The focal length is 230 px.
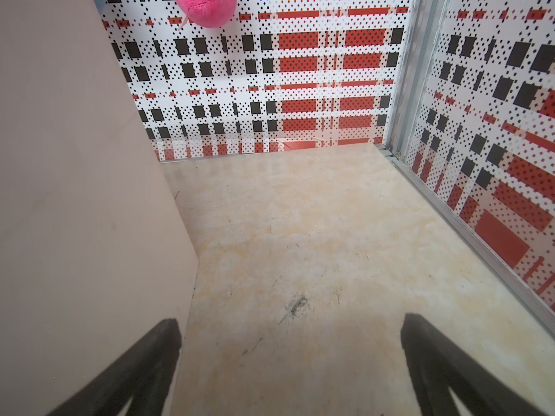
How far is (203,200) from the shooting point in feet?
1.256

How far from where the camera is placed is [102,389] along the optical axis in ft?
0.207

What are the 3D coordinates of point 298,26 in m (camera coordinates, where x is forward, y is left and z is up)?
(0.392, -0.037, 0.288)

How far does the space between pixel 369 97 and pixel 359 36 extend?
0.343 ft

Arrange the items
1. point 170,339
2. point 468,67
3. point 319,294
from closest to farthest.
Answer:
1. point 170,339
2. point 319,294
3. point 468,67

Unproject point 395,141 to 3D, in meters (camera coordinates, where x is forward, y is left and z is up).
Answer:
(0.488, -0.254, 0.133)

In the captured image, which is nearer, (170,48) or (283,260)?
(283,260)

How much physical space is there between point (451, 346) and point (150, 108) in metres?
0.530

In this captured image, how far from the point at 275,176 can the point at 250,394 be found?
1.004ft

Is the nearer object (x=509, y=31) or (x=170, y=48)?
(x=509, y=31)

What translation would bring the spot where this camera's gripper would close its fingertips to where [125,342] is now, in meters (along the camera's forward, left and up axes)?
(0.044, 0.093, -0.024)

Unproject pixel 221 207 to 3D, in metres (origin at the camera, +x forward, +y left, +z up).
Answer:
(0.363, 0.086, 0.001)

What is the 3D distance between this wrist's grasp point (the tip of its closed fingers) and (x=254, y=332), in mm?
133

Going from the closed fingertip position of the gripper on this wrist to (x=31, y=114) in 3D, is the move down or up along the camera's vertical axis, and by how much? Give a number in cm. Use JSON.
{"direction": "up", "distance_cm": 8.5}

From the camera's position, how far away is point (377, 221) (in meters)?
0.310

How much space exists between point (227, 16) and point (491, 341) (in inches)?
17.42

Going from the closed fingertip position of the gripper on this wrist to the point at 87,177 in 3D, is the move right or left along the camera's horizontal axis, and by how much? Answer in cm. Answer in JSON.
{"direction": "left", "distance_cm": 10.3}

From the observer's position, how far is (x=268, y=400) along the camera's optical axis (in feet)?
0.576

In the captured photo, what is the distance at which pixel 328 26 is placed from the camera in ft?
1.283

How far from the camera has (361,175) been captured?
0.395 metres

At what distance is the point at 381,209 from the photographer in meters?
0.328

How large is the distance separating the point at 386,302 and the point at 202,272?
198mm

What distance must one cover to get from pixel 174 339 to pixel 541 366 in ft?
0.906

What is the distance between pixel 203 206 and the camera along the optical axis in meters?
0.368

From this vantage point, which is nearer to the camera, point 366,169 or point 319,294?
point 319,294

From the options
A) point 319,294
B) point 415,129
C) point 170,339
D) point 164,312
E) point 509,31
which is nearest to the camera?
point 170,339

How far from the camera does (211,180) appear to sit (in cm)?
43.7
